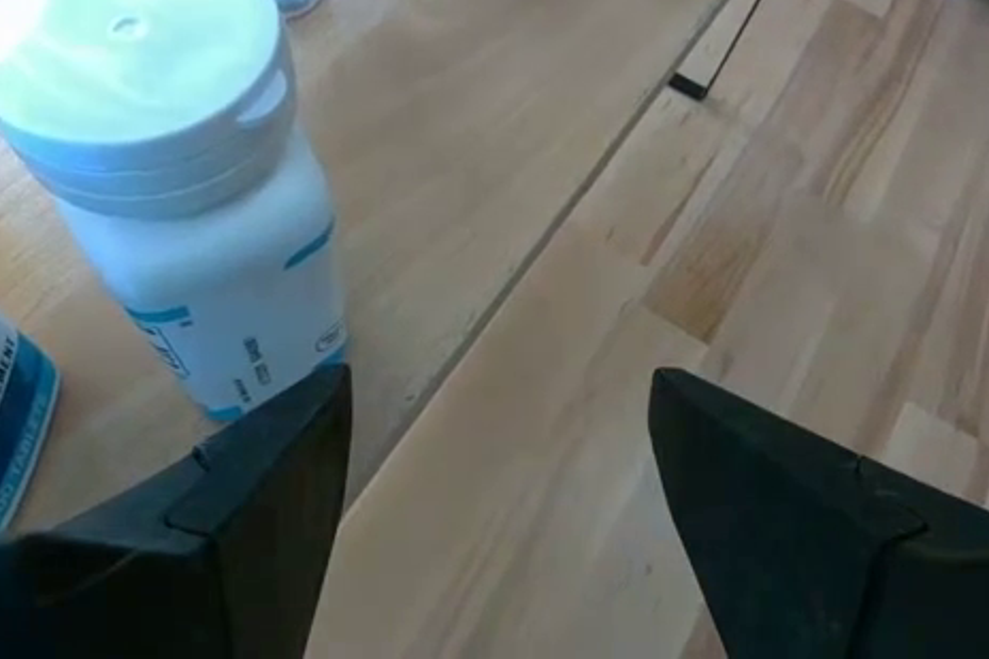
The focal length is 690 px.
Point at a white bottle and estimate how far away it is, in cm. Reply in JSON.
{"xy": [128, 43], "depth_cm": 8.8}
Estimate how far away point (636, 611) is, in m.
0.273
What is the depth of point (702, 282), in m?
0.348
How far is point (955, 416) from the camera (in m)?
0.320
